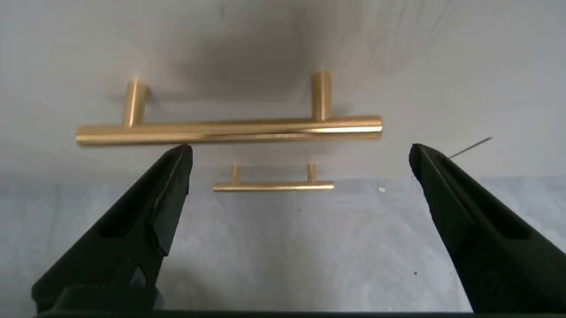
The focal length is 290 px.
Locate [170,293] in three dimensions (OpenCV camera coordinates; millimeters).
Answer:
(-200, 249, 527)

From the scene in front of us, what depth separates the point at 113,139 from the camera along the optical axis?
0.507ft

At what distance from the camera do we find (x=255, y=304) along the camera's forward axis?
520mm

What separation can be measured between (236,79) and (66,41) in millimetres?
82

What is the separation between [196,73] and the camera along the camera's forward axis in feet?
0.527

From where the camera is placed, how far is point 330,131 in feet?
0.505

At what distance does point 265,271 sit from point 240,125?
43.2 cm

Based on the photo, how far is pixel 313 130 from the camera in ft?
0.506

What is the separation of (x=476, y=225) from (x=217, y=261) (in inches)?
20.15

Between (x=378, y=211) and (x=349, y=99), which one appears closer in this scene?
(x=349, y=99)

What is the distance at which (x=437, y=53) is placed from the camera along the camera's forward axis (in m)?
0.147

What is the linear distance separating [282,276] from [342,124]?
1.437 ft

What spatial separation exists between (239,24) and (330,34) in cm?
4.1

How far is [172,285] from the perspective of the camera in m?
0.530

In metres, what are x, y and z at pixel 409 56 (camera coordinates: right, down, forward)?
(0.067, -0.053, 0.149)

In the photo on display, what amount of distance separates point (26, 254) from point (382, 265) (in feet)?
2.247

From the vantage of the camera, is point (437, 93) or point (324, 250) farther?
point (324, 250)

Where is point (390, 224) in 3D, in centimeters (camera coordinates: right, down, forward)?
(20.2, 12.2, 52.6)

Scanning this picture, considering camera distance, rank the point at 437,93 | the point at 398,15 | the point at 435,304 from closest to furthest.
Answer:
the point at 398,15 < the point at 437,93 < the point at 435,304

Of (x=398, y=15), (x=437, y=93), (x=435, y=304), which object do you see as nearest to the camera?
(x=398, y=15)

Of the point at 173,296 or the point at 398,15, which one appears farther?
the point at 173,296

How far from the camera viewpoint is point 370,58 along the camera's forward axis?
150 millimetres

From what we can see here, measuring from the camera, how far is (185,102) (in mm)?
197
